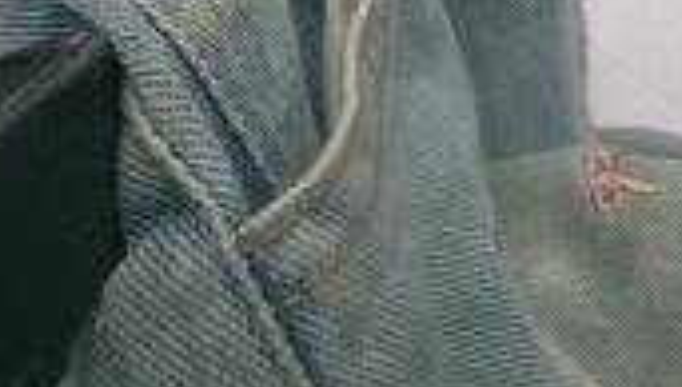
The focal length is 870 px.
Question: Can you tell me which is farther away, point column 189, row 317 or point column 540, row 61?
Answer: Probably point column 540, row 61.

Question: Estimate the distance that separates point column 265, row 385 and point column 189, row 317. A rough figure will do.
Answer: I get 10 millimeters.

Question: Which one is more distant from the lens: point column 129, row 185 or point column 548, row 113?
Answer: The farther one is point column 548, row 113.

Question: Where along the depth axis is point column 265, row 385, counting from the camera? A rough figure will do.
Answer: Close to 93 millimeters.

Question: Tell me how far into the scene point column 173, row 201 sits, measured from the camera. A rough figure will do.
Answer: Estimated at 94 millimeters.

Question: Say whether point column 69, row 77 is located less than 120 millimeters from the camera that shot this.
Answer: yes

